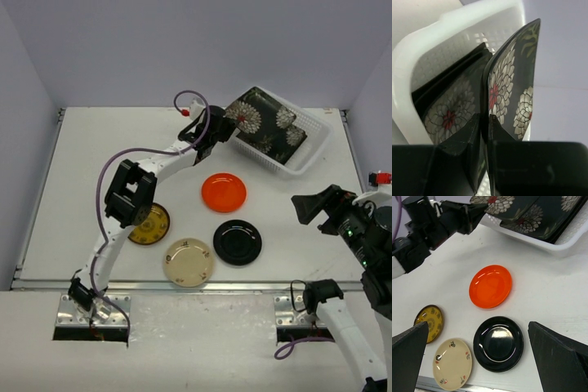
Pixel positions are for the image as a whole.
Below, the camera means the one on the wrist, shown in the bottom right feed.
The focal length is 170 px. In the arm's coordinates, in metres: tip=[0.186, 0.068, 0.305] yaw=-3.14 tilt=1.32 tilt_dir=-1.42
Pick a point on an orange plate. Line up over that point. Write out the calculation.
Orange plate: pixel (490, 285)
Going straight down, the gripper lands at: (545, 357)
Gap right in the image ≈ -0.133 m
Gap up in the image ≈ 0.226 m
Image right, in the arm's axes = (cos(yaw), sin(yaw)) = (cos(-3.14), sin(-3.14)) = (-1.000, -0.002)
Image up, in the arm's axes = (-sin(yaw), cos(yaw)) = (0.002, -1.000)
Move = gap right × image right + gap up × image up = -0.133 × (-1.000, -0.002) + 0.226 × (0.002, -1.000) = (0.133, -0.226) m
Goal = tip + move = (0.186, 0.068) + (0.133, -0.226) = (0.319, -0.158) m
Distance to move = √(0.133² + (-0.226)²) = 0.262 m
Lined up already (within 0.02 m)? 0.262 ≥ 0.02, so no
